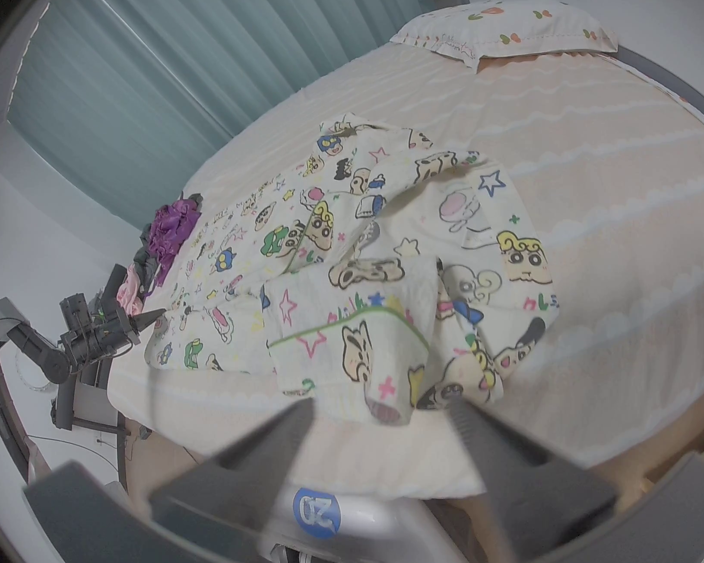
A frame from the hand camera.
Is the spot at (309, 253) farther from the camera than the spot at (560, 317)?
yes

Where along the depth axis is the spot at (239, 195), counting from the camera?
0.472m

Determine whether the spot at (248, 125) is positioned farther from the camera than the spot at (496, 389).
yes

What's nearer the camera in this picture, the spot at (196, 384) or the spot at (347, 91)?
the spot at (196, 384)

